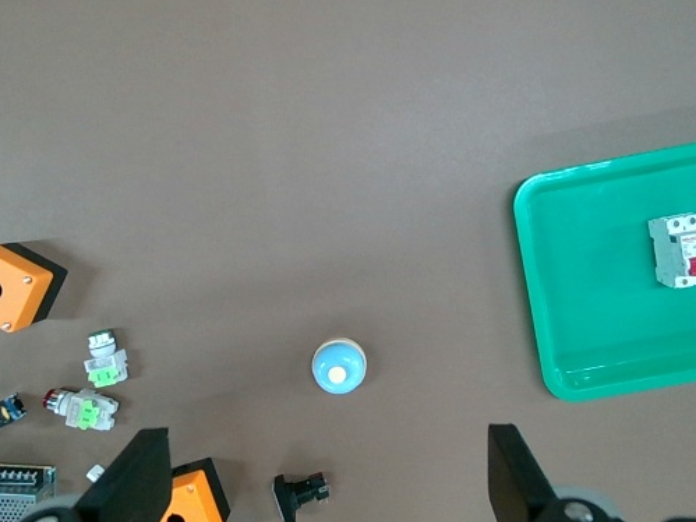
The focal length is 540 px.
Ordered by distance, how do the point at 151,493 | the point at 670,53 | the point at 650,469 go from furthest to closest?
the point at 650,469 > the point at 670,53 > the point at 151,493

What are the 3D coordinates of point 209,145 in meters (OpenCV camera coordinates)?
(-0.162, -0.136, 0.635)

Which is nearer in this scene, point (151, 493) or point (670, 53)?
point (151, 493)

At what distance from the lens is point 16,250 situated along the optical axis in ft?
2.160

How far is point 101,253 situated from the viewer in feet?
2.168

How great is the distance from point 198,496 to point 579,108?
2.024ft

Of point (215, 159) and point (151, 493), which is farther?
point (215, 159)

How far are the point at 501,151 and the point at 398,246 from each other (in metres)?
0.162

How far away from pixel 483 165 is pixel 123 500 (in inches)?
21.94

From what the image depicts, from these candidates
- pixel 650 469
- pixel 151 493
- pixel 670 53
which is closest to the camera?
pixel 151 493

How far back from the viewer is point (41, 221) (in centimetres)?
66.1

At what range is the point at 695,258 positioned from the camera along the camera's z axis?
0.542 metres

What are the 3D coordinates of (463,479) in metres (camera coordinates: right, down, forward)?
(0.142, 0.266, 0.663)

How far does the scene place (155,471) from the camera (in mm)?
143

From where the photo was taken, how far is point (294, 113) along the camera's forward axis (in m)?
0.623

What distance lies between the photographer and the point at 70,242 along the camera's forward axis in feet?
2.171

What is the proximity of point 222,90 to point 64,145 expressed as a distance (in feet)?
0.667

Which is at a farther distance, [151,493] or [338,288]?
[338,288]

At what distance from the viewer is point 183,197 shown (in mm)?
645

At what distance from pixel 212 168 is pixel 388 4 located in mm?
277

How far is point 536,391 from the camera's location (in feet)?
2.108

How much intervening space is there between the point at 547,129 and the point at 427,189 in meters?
0.153

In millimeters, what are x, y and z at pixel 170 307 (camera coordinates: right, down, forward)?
(-214, 56, 663)
